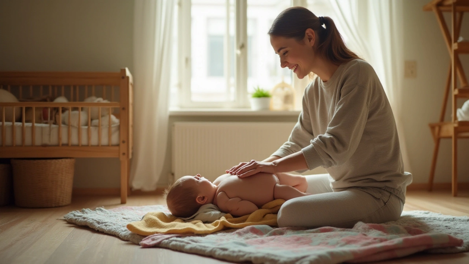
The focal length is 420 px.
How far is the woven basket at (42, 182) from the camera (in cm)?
243.9
